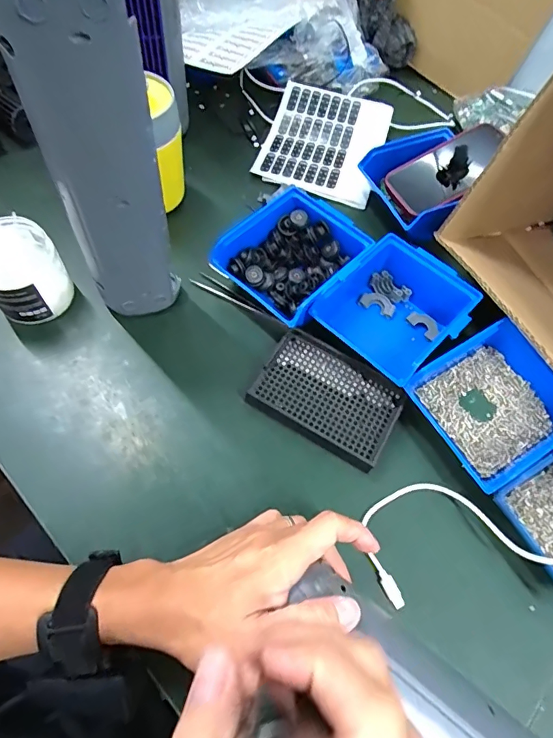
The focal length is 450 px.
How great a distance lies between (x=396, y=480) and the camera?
0.42 m

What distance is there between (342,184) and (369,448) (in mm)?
364

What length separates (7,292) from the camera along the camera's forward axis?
16.49 inches

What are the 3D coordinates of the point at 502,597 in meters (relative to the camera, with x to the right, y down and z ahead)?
(0.190, 0.192, 0.392)

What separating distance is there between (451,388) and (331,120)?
436 mm

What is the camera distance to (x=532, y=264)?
50.5cm

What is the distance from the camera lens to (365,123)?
24.94 inches

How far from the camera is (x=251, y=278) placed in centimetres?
49.2

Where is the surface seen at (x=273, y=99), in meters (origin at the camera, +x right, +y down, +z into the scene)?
(-0.005, -0.399, 0.651)

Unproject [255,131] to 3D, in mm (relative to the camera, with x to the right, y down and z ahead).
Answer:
(-30, -344, 639)

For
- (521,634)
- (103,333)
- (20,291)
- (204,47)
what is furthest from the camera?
(204,47)

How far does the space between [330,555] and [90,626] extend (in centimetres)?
17.0

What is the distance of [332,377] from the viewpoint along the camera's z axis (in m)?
0.46

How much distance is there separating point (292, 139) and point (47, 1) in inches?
17.94

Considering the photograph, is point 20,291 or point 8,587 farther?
point 20,291

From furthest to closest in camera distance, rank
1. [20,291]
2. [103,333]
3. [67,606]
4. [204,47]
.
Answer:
[204,47], [103,333], [20,291], [67,606]

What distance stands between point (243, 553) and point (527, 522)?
264 millimetres

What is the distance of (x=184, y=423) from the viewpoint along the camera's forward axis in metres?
0.43

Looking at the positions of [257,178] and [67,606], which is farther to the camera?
[257,178]

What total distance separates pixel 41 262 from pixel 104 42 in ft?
0.78

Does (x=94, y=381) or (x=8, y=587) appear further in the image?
(x=94, y=381)

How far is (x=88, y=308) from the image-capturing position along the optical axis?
1.620 feet

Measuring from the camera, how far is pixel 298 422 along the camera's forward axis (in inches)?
17.14
